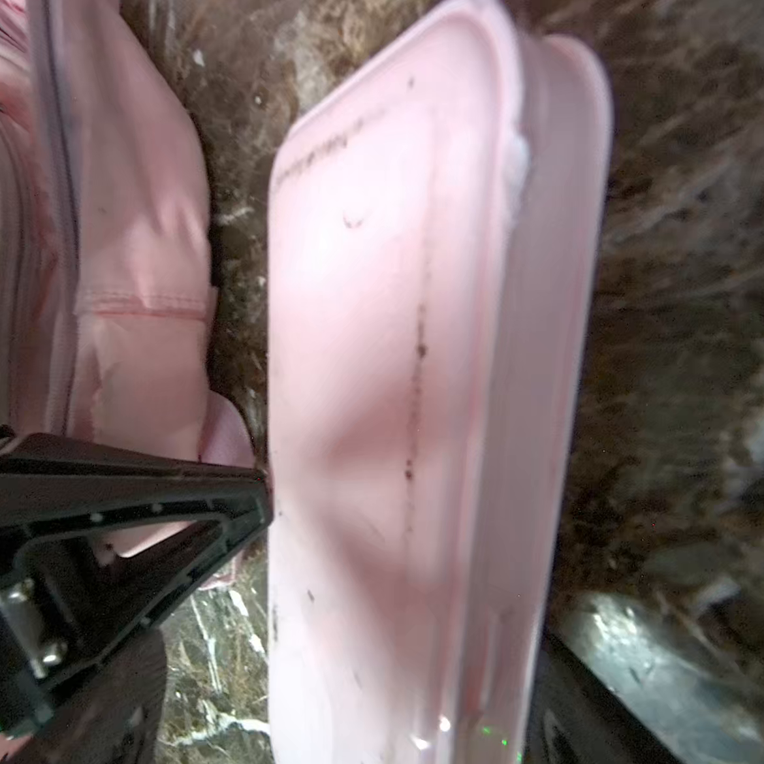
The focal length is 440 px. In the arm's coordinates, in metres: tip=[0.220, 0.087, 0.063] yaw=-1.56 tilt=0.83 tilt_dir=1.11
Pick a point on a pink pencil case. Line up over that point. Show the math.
Pink pencil case: pixel (436, 187)
Going straight down, the gripper lands at: (457, 564)
Offset right in the picture ~ 0.024 m, ignoring height (the point only appears left of the landing spot because of the viewpoint)
Offset up in the picture ~ 0.084 m
Picture right, in the arm's axes = (cos(yaw), sin(yaw)) = (cos(-1.56), sin(-1.56)) = (0.011, -1.000)
Picture up, in the arm's axes = (-sin(yaw), cos(yaw)) = (1.000, 0.011)
Move = offset right * picture right + offset up * picture up = 0.024 * (0.011, -1.000) + 0.084 * (1.000, 0.011) = (0.084, -0.023) m
Goal = tip + move = (0.220, 0.087) + (0.084, -0.023) = (0.304, 0.064) m
Length of the move = sqrt(0.084**2 + (-0.023)**2) = 0.087 m
Lined up before moving (within 0.02 m)? 0.087 >= 0.02, so no
